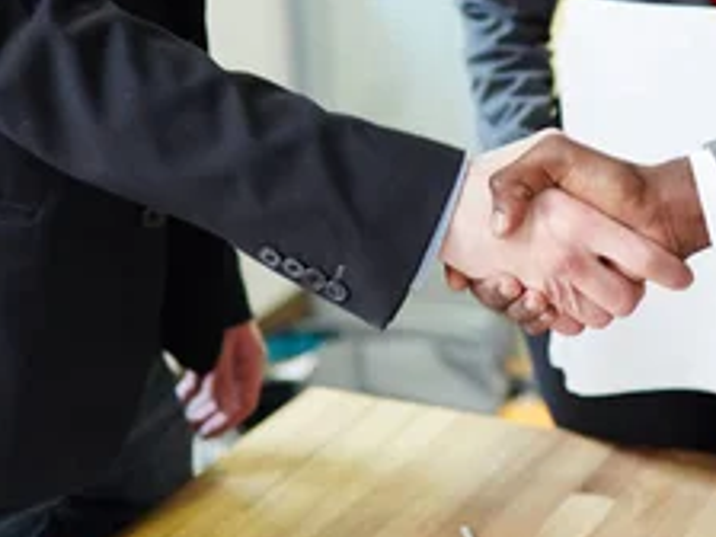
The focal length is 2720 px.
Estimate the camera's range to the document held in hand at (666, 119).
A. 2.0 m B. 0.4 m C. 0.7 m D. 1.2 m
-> A. 2.0 m
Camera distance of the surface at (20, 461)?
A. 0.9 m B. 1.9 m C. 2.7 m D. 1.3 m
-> B. 1.9 m
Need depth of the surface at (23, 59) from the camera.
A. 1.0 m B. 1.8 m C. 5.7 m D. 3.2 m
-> B. 1.8 m
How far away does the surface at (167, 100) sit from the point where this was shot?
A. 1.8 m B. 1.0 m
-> A. 1.8 m
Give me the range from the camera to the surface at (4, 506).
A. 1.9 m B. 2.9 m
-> A. 1.9 m
